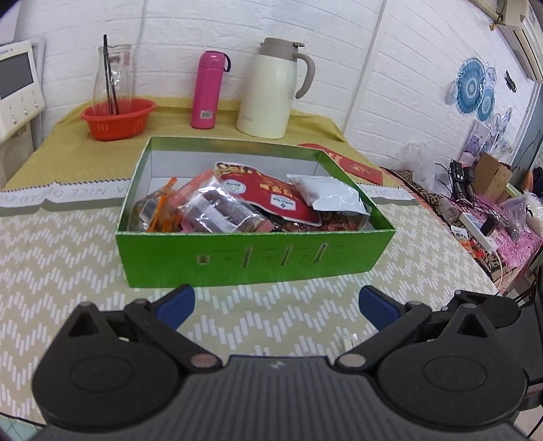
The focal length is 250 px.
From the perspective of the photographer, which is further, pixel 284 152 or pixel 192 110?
pixel 192 110

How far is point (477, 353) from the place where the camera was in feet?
0.161

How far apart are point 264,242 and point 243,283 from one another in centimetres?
5.9

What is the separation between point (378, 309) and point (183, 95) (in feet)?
2.210

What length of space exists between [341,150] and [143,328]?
694 millimetres

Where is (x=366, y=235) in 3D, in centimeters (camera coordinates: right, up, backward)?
(8.9, -1.0, -24.9)

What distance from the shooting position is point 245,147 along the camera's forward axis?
36.9 centimetres

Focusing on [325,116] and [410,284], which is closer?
[410,284]

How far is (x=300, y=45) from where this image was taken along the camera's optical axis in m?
0.492

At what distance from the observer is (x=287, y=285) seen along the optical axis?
0.850 feet

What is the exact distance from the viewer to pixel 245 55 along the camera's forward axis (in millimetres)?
558

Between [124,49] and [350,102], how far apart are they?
68.8 cm

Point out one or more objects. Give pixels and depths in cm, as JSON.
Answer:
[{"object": "orange bowl", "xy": [119, 117], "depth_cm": 38.8}, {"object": "green box", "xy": [258, 258], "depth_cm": 22.4}, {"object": "silver-white pouch", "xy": [329, 193], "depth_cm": 27.7}, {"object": "pink bottle", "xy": [207, 90], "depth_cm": 52.5}, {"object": "red pouch", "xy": [271, 195], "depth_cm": 28.6}, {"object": "cream jug", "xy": [271, 88], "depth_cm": 54.0}]

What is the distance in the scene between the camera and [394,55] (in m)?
0.665

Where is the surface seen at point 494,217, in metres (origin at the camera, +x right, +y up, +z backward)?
(0.759, 0.028, -0.656)

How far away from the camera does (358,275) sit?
0.295 meters

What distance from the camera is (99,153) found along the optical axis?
0.380 metres

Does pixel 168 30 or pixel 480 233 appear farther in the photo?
pixel 480 233
